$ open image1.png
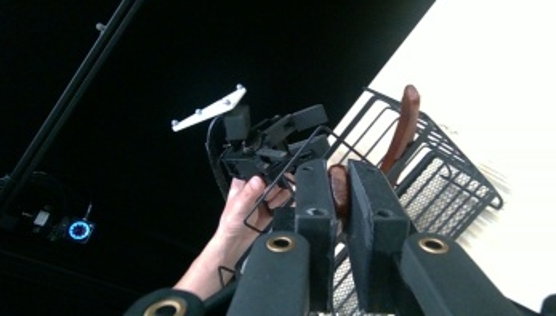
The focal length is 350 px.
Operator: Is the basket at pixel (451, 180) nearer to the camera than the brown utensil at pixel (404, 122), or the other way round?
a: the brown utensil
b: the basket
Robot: a
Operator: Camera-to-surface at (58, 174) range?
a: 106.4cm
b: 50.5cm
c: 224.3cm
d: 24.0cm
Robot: a
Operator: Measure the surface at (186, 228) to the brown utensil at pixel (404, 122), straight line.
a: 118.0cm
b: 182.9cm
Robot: a
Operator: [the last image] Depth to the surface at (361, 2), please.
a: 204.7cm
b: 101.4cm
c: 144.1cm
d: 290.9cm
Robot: b
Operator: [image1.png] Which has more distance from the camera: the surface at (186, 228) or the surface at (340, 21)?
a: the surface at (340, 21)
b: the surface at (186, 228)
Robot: b
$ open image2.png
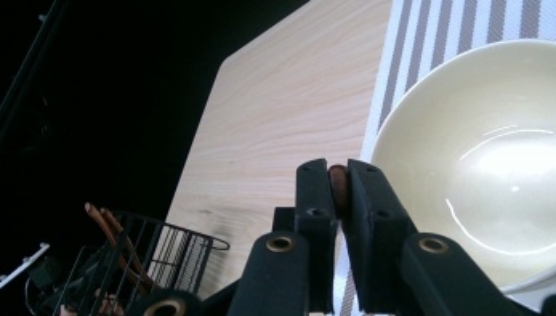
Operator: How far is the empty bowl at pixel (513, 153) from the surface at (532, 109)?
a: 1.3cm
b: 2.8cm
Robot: b
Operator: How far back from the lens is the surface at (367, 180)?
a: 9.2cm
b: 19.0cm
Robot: a
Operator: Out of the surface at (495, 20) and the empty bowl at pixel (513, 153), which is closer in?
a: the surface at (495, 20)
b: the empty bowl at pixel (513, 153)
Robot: b
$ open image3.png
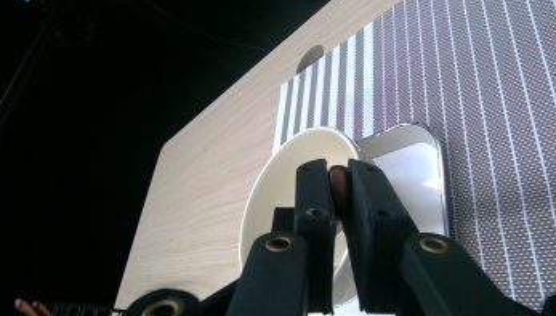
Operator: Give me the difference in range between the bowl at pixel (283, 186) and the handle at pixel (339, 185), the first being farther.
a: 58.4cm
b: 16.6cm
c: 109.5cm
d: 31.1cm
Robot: b
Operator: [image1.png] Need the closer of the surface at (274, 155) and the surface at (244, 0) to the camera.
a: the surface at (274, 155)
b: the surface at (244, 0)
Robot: a
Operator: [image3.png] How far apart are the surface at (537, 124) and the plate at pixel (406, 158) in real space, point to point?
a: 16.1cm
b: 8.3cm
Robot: b
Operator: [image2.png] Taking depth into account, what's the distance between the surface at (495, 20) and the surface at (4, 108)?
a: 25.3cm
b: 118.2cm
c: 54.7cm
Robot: b
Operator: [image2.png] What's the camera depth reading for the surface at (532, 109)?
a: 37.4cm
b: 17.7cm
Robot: b
